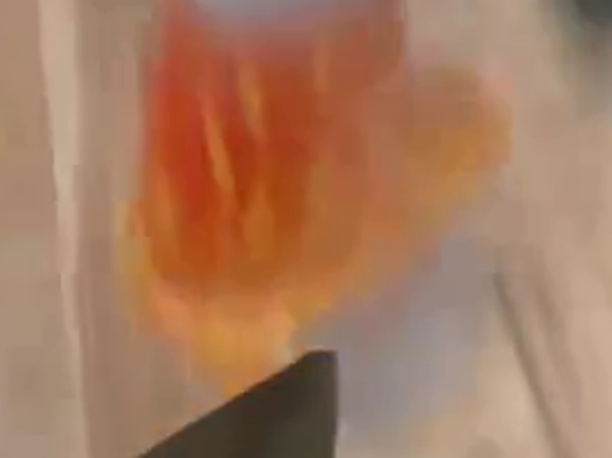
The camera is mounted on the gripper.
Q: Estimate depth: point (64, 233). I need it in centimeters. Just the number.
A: 34.7
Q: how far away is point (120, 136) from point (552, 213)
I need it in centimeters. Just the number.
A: 20.5
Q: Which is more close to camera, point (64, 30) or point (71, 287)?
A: point (71, 287)
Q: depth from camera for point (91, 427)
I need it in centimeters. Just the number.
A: 30.5
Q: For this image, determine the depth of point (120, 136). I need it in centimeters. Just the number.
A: 36.8
